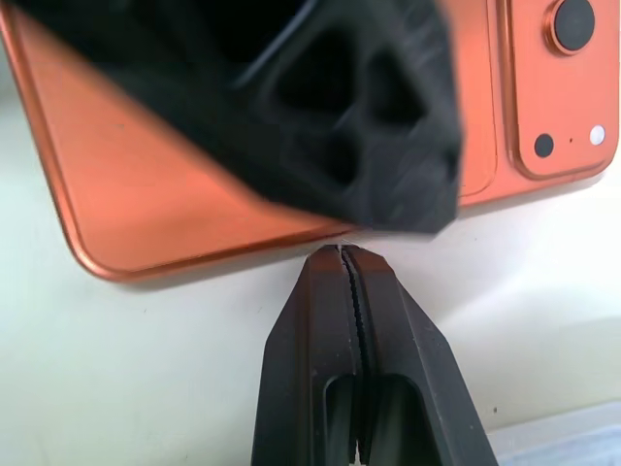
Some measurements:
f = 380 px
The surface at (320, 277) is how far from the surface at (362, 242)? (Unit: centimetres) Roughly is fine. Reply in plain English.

~3 cm

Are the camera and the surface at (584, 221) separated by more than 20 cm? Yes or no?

no

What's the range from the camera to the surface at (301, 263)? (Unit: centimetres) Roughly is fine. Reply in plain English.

The depth is 10 cm.

